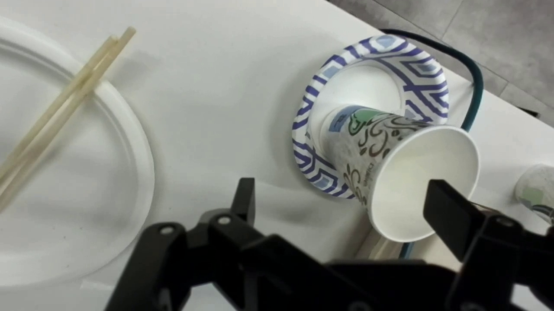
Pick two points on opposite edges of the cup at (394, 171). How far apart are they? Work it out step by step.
Actual size ≈ 8.2 cm
Endpoints: (381, 233), (407, 118)
Size in pixels = √((407 - 381)² + (233 - 118)²) = 118 px
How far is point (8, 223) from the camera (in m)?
0.26
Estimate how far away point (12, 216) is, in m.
0.26
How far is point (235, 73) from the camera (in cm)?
26.4
